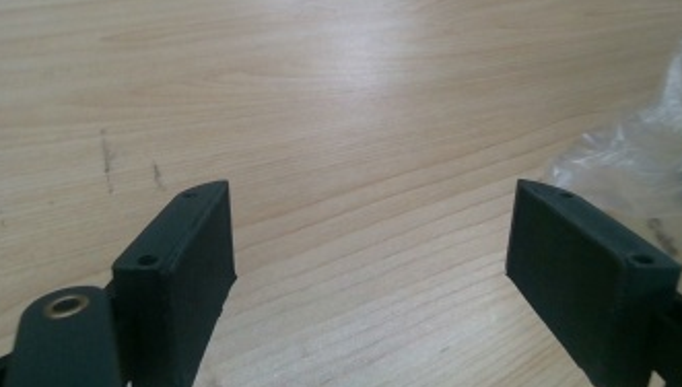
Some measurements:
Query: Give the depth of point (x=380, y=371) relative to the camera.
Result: 16.7 centimetres
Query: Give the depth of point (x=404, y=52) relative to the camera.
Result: 30.0 centimetres
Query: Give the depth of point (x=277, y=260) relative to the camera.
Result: 18.9 centimetres
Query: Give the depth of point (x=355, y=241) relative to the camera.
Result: 20.1 centimetres
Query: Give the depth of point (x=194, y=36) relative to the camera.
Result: 27.9 centimetres
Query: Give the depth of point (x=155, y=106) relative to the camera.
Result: 23.6 centimetres
